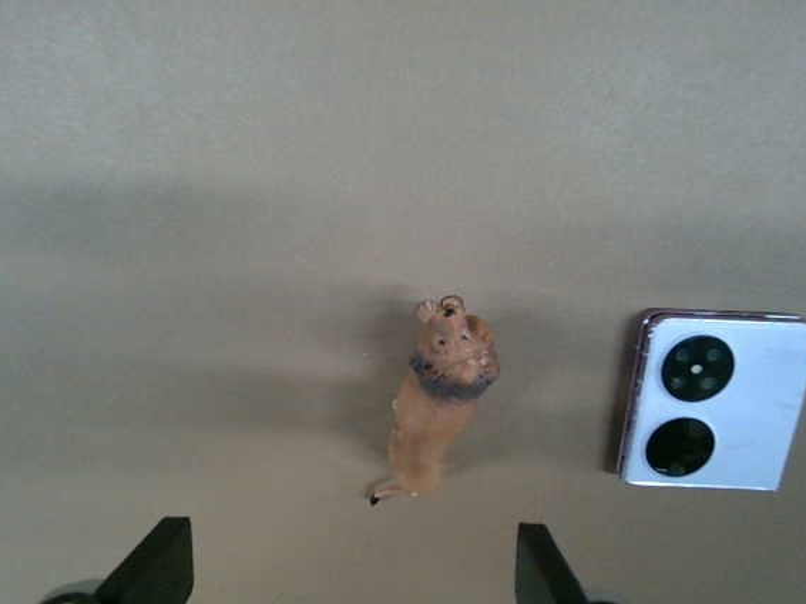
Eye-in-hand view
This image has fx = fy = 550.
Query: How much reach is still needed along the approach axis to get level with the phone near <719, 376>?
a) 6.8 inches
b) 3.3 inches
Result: b
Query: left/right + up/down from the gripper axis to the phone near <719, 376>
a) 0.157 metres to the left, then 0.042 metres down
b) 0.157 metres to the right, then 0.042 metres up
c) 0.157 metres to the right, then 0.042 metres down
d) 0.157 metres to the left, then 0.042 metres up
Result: b
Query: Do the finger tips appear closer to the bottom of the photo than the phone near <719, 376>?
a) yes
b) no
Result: a
